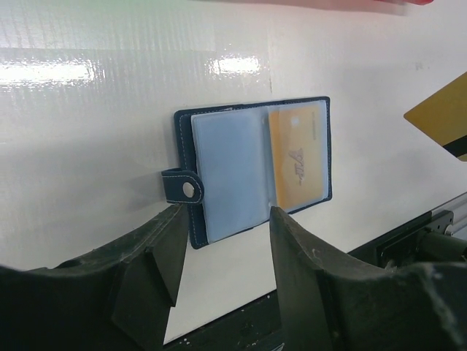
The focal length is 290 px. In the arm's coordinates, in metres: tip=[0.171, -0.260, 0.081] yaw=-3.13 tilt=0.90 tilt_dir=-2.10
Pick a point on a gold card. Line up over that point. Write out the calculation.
Gold card: pixel (295, 128)
Going straight down, the gripper lands at: (202, 198)
Gap right in the image ≈ 0.104 m
Gap up in the image ≈ 0.044 m
Image right, in the arm's axes = (cos(yaw), sin(yaw)) = (cos(-3.13), sin(-3.13)) = (-1.000, -0.012)
Image up, in the arm's axes = (-sin(yaw), cos(yaw)) = (0.012, -1.000)
Move = gap right · image right + gap up · image up = 0.104 · (-1.000, -0.012) + 0.044 · (0.012, -1.000) = (-0.103, -0.045) m
Target = tip + move = (0.171, -0.260) + (-0.103, -0.045) = (0.068, -0.305) m
Length of the move = √((-0.103)² + (-0.045)²) = 0.112 m
Lined up before the move (within 0.02 m)? 0.112 ≥ 0.02, so no
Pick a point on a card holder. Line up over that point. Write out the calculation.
Card holder: pixel (253, 157)
Going straight down, the gripper lands at: (202, 198)
Gap right in the image ≈ 0.059 m
Gap up in the image ≈ 0.020 m
Image right, in the arm's axes = (cos(yaw), sin(yaw)) = (cos(-3.13), sin(-3.13)) = (-1.000, -0.012)
Image up, in the arm's axes = (-sin(yaw), cos(yaw)) = (0.012, -1.000)
Move = gap right · image right + gap up · image up = 0.059 · (-1.000, -0.012) + 0.020 · (0.012, -1.000) = (-0.059, -0.021) m
Target = tip + move = (0.171, -0.260) + (-0.059, -0.021) = (0.112, -0.281) m
Length of the move = √((-0.059)² + (-0.021)²) = 0.063 m
Lined up before the move (within 0.02 m)? 0.063 ≥ 0.02, so no
